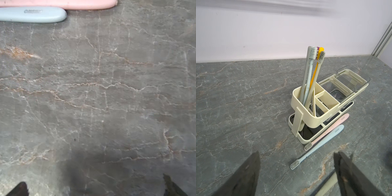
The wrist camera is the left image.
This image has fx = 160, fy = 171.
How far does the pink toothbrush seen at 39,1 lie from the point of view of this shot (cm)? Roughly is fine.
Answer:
16 cm
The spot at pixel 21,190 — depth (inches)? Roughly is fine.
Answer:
3 in
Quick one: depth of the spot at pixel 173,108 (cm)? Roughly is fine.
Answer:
13 cm
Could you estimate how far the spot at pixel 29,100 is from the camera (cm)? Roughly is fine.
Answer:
14 cm
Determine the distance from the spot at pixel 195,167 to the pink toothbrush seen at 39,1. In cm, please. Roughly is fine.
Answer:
19 cm
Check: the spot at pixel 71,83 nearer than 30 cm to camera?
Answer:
Yep
